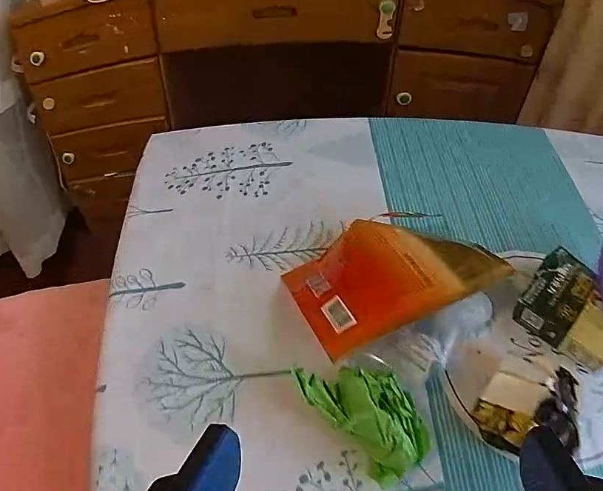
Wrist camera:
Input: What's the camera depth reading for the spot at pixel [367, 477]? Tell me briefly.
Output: Somewhere near 28.0 centimetres.
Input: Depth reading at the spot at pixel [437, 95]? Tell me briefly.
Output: Its depth is about 101.0 centimetres.
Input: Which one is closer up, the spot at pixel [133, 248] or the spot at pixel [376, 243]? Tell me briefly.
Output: The spot at pixel [376, 243] sits closer.
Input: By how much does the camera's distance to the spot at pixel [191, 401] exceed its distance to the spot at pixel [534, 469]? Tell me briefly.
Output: Roughly 22.7 centimetres.
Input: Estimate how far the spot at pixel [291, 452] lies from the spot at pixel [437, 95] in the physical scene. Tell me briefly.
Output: approx 93.4 centimetres
